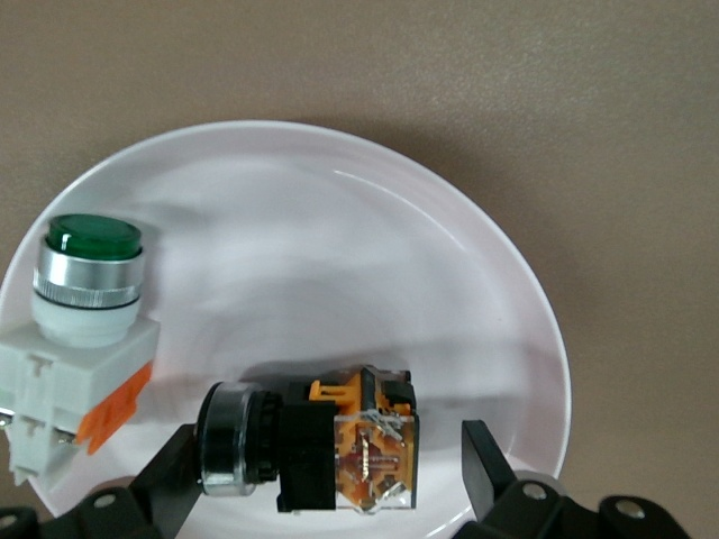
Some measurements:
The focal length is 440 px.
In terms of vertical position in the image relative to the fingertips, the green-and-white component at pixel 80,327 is further up.
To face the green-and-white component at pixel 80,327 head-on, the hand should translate 6.9 centimeters left and 4.8 centimeters up.
